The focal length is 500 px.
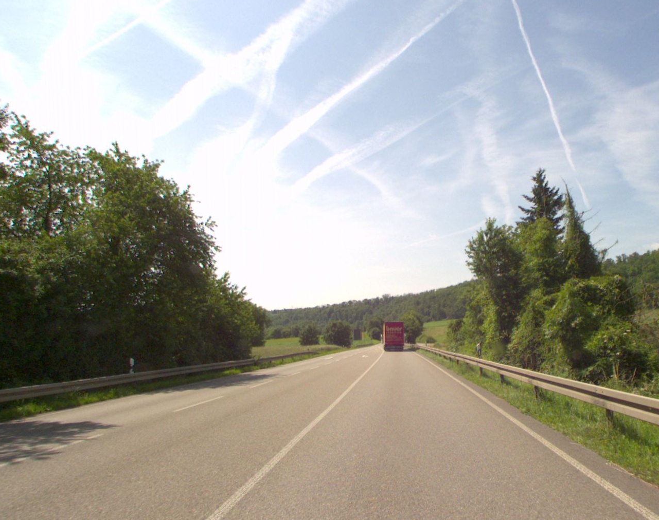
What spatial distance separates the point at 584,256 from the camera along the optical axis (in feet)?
88.7

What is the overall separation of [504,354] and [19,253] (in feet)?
79.1

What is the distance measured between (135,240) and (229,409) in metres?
12.9

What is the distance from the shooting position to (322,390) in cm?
1527

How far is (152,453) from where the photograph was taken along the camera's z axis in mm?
7022

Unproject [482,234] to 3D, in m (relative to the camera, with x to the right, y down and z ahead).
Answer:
(9.56, -1.57, 30.41)

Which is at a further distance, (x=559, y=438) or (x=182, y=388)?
(x=182, y=388)

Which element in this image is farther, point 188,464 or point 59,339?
point 59,339

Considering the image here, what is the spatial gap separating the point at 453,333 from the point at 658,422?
180 ft

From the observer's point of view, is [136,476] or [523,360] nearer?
[136,476]

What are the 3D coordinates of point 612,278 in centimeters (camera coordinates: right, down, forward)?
(1440, 83, 2374)

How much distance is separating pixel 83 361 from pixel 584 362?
66.8 feet

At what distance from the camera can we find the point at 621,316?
22.8 m

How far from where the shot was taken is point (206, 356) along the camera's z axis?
35433 millimetres

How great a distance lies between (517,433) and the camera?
7.28 meters

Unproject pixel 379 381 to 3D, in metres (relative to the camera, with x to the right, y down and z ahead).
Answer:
(1.97, 4.56, 18.44)

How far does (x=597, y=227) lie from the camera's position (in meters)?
28.0

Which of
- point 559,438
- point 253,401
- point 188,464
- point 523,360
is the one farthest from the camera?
point 523,360

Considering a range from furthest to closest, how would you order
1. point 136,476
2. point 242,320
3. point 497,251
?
point 242,320, point 497,251, point 136,476

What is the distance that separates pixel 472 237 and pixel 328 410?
2160 centimetres

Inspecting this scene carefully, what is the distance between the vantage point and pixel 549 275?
2787 cm

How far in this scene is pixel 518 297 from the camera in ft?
97.7

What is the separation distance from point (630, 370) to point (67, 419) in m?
19.9
